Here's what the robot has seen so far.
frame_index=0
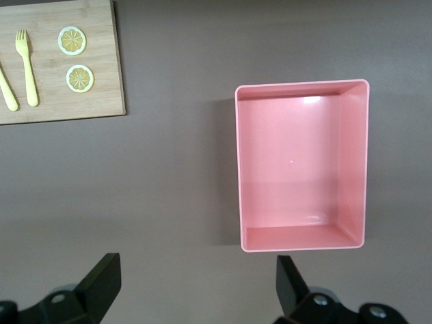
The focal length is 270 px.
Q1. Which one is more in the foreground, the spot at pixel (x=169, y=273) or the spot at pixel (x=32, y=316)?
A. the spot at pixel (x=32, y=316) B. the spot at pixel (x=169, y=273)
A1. A

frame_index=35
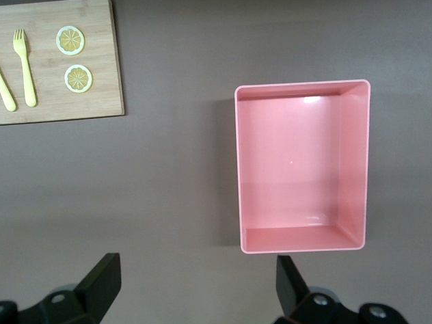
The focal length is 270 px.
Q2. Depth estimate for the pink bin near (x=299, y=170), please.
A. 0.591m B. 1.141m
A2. A

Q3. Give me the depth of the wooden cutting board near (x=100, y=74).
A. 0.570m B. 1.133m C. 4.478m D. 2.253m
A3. A

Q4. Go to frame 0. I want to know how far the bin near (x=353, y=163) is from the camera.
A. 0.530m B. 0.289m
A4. A

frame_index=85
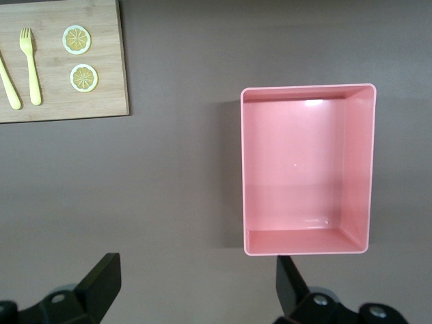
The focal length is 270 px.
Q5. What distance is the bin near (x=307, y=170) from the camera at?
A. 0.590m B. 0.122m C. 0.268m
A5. A

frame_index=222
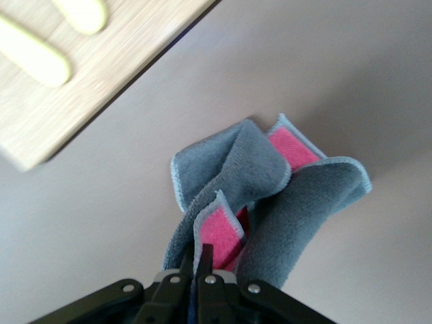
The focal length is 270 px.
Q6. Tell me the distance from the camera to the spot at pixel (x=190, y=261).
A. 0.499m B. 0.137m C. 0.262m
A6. B

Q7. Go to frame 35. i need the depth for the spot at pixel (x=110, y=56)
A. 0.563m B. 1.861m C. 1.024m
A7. A

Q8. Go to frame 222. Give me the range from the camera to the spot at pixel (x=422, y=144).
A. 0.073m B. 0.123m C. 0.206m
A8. C

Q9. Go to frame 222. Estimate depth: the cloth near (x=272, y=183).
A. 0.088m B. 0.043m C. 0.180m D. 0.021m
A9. C

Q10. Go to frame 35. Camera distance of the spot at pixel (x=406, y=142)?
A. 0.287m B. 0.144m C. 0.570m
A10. C

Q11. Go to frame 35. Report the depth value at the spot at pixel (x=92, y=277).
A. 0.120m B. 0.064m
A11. A

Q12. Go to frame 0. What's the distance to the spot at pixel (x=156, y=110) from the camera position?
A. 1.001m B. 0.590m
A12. B

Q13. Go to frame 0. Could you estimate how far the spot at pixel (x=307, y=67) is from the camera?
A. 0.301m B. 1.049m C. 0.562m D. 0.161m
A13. C

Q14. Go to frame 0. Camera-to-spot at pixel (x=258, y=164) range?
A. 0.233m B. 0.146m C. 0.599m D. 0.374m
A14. C

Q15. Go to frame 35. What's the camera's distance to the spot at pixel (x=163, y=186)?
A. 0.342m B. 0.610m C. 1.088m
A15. B

